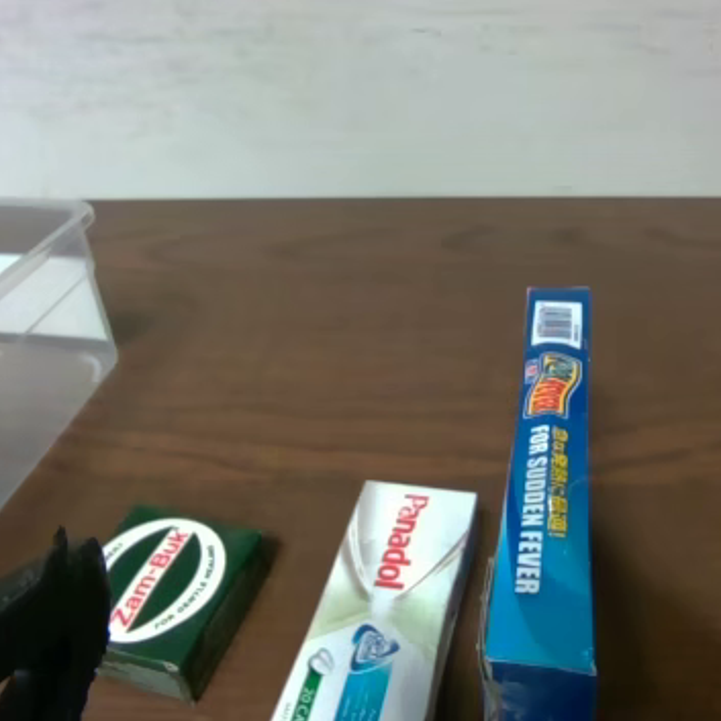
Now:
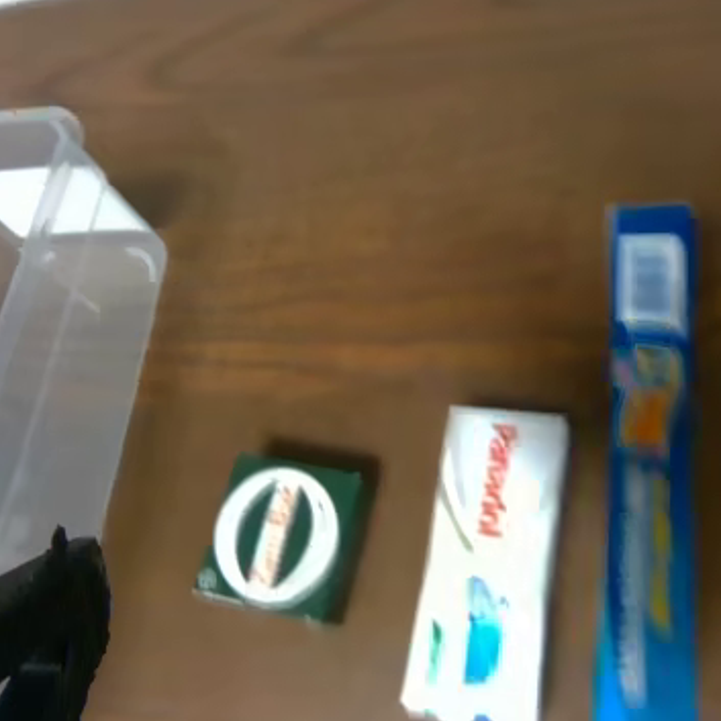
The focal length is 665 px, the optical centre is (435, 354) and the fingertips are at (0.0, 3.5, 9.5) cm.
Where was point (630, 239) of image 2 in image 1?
[540, 302]
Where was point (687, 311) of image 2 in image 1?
[585, 343]
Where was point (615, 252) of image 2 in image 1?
[528, 309]
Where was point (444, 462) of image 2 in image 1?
[351, 526]
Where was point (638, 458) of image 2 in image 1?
[540, 419]
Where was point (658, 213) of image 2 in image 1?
[563, 293]
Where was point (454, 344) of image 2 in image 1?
[375, 454]
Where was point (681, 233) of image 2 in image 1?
[582, 302]
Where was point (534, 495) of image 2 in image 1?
[439, 552]
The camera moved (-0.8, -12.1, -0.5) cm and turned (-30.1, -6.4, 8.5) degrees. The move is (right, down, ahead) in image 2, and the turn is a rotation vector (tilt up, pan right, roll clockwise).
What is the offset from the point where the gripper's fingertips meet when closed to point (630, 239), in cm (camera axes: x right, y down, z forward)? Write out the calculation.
In image 1: (540, 302)
Lens distortion: small
Without the rotation = (540, 302) rotated by (30.1, 6.4, -8.5) degrees = (610, -138)
Disparity in y = -138 - 239 = -377 px
Pixels from centre = -138 - 354 = -492 px
Depth = (focal length * move down - pixels from centre * move ahead) / disparity = (665 * (-12.1) - (-492) * (-0.5)) / (-377) = (-8046.5 - 246) / (-377) = -8292.5 / (-377) = 22.0 cm
Right of the camera = (x - centre x) * depth / focal length = (630 - 435) * 22.0 / 665 = 6.5 cm
Down from the camera = (y - centre y) * depth / focal length = (239 - 354) * 22.0 / 665 = -3.8 cm
From the fingertips = (right, down, depth) - fingertips = (6.5, -3.8, 22.0) - (0.0, 3.5, 9.5) = (6.5, -7.3, 12.5) cm
Would the fingertips close on that exact spot? no
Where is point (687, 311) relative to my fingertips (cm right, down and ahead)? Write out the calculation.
In image 1: (585, 343)
Lens distortion: small
Without the rotation = (585, 343) rotated by (30.1, 6.4, -8.5) degrees = (668, -89)
Disparity in y = -89 - 311 = -400 px
Pixels from centre = -89 - 354 = -443 px
Depth = (focal length * move down - pixels from centre * move ahead) / disparity = (665 * (-12.1) - (-443) * (-0.5)) / (-400) = (-8046.5 - 221.5) / (-400) = -8268 / (-400) = 20.7 cm
Right of the camera = (x - centre x) * depth / focal length = (687 - 435) * 20.7 / 665 = 7.8 cm
Down from the camera = (y - centre y) * depth / focal length = (311 - 354) * 20.7 / 665 = -1.3 cm
From the fingertips = (right, down, depth) - fingertips = (7.8, -1.3, 20.7) - (0.0, 3.5, 9.5) = (7.8, -4.8, 11.2) cm
Would the fingertips close on that exact spot? no
